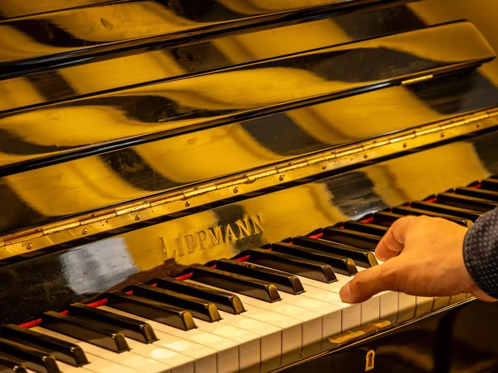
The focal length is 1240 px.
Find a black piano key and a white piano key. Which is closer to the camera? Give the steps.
Black piano key: at (338, 250), depth: about 112.0 cm
White piano key: at (203, 339), depth: about 94.9 cm
Depths: 94.9 < 112.0
Closer to the camera: white piano key
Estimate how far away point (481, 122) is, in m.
1.317
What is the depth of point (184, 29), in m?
1.108
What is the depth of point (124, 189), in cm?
107.9
